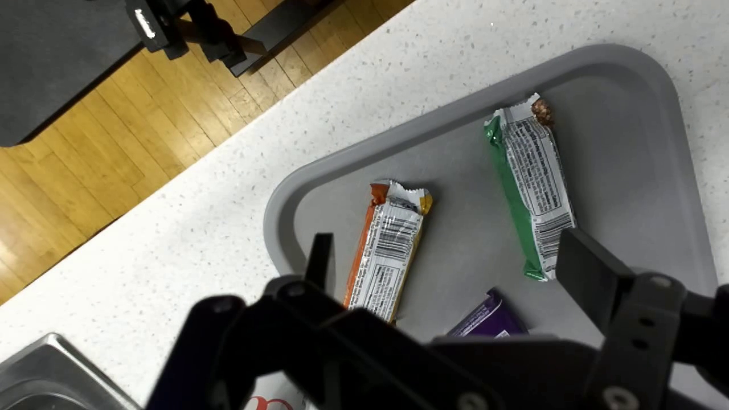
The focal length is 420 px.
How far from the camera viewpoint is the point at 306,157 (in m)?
0.31

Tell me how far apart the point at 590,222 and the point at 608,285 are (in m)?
0.22

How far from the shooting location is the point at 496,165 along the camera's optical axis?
0.30 m

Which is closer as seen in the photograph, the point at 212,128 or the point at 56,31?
the point at 56,31

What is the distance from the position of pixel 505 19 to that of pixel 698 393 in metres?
0.35

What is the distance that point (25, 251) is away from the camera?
1332mm

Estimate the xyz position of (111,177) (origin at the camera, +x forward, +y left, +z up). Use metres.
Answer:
(1.244, 0.768, 0.068)

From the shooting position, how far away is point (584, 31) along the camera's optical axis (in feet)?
0.92

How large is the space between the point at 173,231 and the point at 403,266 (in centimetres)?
18.7

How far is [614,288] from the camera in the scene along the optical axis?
0.12 m

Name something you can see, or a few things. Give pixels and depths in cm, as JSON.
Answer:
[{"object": "green packet", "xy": [532, 188], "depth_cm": 28.5}]

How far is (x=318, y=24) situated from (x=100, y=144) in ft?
2.38

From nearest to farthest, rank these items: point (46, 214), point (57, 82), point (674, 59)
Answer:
point (674, 59), point (57, 82), point (46, 214)

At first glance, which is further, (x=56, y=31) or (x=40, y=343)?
(x=40, y=343)

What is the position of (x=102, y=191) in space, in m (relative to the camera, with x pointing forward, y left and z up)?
(1.258, 0.803, 0.028)

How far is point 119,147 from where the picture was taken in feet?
3.98

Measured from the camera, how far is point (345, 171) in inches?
12.09

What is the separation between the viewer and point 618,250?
1.063ft
